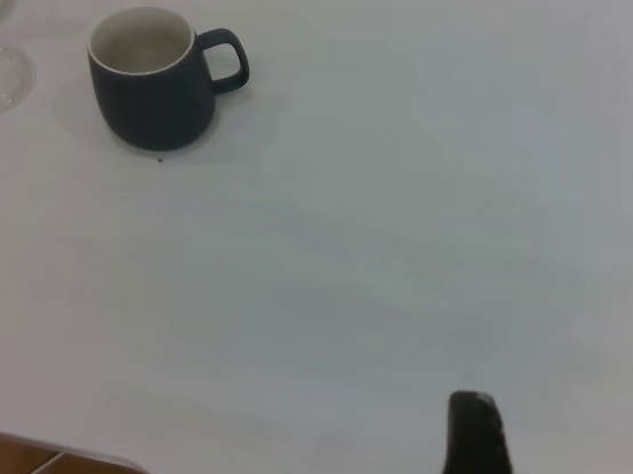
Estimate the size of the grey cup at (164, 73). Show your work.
Real size ≈ 11.2 cm
Edge pixels: (140, 148), (182, 18)
Size in pixels = √((182 − 140)² + (148 − 18)²) = 137 px
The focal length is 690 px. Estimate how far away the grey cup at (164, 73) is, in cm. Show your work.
Distance from the camera = focal length × real size / size in pixels = 690 × 11.2 / 137 = 56.4 cm
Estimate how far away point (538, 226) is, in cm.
56.6
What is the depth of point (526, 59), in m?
0.665
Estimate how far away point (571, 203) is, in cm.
57.9
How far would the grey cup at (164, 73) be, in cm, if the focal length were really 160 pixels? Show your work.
Distance from the camera = focal length × real size / size in pixels = 160 × 11.2 / 137 = 13.1 cm
